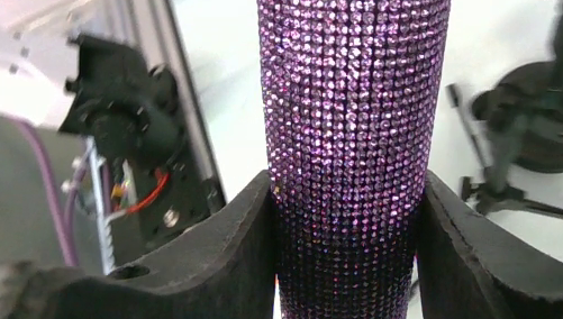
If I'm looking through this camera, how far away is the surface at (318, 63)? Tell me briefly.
Somewhere near 9.0 cm.

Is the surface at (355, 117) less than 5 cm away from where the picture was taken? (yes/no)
No

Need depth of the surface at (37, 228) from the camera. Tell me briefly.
About 56.5 cm.

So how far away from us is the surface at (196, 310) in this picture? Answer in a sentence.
It's roughly 6.5 cm from the lens.

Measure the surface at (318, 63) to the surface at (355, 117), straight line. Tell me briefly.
About 1.3 cm, straight-line.

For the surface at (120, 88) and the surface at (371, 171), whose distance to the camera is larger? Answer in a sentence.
I think the surface at (120, 88).

